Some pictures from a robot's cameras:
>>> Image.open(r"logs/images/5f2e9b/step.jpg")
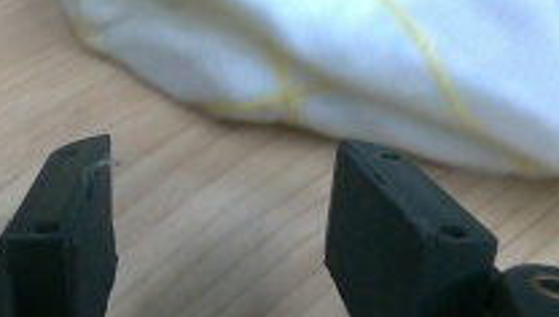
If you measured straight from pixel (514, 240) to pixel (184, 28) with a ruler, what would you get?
Approximately 89 millimetres
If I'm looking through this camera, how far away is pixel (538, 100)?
Approximately 123 millimetres
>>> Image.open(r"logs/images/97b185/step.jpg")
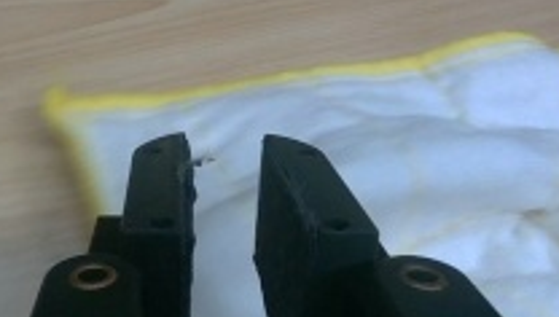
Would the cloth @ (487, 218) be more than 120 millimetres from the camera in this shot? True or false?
True
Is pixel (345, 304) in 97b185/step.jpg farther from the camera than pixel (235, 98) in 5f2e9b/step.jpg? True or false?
False
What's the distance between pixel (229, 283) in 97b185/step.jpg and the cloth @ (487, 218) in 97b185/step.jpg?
Approximately 83 millimetres
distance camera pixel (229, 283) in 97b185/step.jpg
Approximately 142 millimetres
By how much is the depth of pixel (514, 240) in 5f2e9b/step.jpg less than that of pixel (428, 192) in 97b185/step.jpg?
36 millimetres
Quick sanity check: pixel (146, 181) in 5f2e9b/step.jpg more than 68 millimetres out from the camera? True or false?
True
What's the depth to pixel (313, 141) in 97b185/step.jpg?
Approximately 186 millimetres
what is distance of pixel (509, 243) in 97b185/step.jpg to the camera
Approximately 179 millimetres
